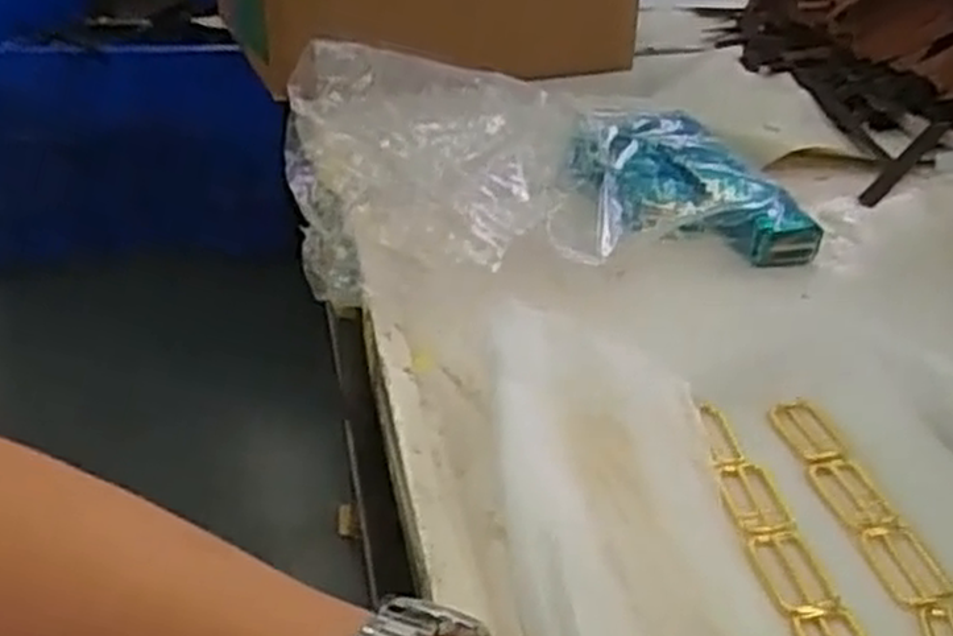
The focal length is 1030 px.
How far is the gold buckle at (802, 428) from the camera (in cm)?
57.7
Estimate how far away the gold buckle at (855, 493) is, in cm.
53.8
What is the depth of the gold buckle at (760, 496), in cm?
53.3
